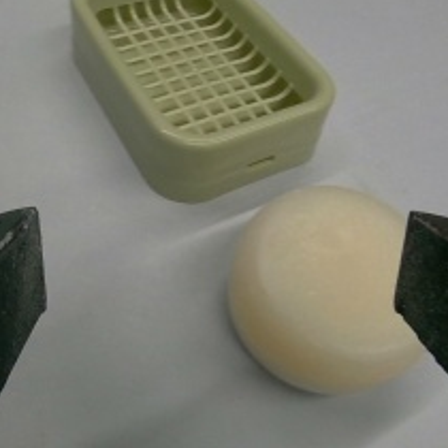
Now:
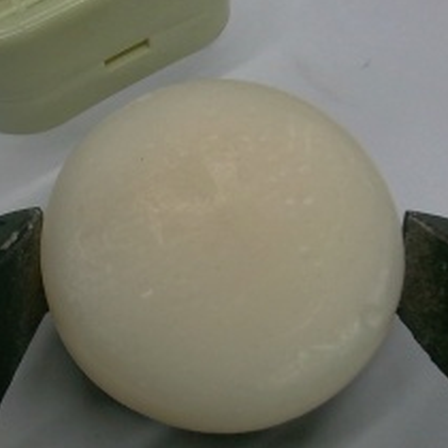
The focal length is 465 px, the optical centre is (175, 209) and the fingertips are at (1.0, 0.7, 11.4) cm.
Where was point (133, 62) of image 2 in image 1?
[263, 167]
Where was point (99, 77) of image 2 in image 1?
[242, 174]
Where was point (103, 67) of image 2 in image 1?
[246, 168]
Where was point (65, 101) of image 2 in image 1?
[218, 185]
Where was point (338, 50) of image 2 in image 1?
[387, 178]
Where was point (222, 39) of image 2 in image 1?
[312, 162]
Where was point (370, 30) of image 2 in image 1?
[407, 169]
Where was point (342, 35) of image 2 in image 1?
[389, 169]
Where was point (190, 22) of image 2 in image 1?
[300, 149]
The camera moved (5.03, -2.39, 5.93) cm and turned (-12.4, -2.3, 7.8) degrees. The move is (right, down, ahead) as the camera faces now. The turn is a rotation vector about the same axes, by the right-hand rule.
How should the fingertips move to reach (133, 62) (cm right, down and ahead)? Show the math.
In image 1: (263, 167)
Lens distortion: small
Corrected for the turn = (263, 167) rotated by (12.4, 2.3, -7.8) degrees = (273, 47)
Shift in x = 273 - 133 = 140 px
Pixels from centre = 273 - 175 = 98 px
Depth = (focal length * move right - pixels from centre * move ahead) / shift = (465 * 5.03 - 98 * 5.93) / 140 = (2338.95 - 581.14) / 140 = 1757.81 / 140 = 12.6 cm
Right of the camera = (x - centre x) * depth / focal length = (133 - 175) * 12.6 / 465 = -1.1 cm
Down from the camera = (y - centre y) * depth / focal length = (62 - 209) * 12.6 / 465 = -4.0 cm
Offset = (right, down, depth) - fingertips = (-1.1, -4.0, 12.6) - (1.0, 0.7, 11.4) = (-2.1, -4.7, 1.2) cm
Between the fingers? no
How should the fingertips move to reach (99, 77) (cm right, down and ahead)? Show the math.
In image 1: (242, 174)
Lens distortion: small
Corrected for the turn = (242, 174) rotated by (12.4, 2.3, -7.8) degrees = (252, 58)
Shift in x = 252 - 99 = 153 px
Pixels from centre = 252 - 175 = 77 px
Depth = (focal length * move right - pixels from centre * move ahead) / shift = (465 * 5.03 - 77 * 5.93) / 153 = (2338.95 - 456.61) / 153 = 1882.34 / 153 = 12.3 cm
Right of the camera = (x - centre x) * depth / focal length = (99 - 175) * 12.3 / 465 = -2.0 cm
Down from the camera = (y - centre y) * depth / focal length = (77 - 209) * 12.3 / 465 = -3.5 cm
Offset = (right, down, depth) - fingertips = (-2.0, -3.5, 12.3) - (1.0, 0.7, 11.4) = (-3.0, -4.2, 0.9) cm
Between the fingers? no
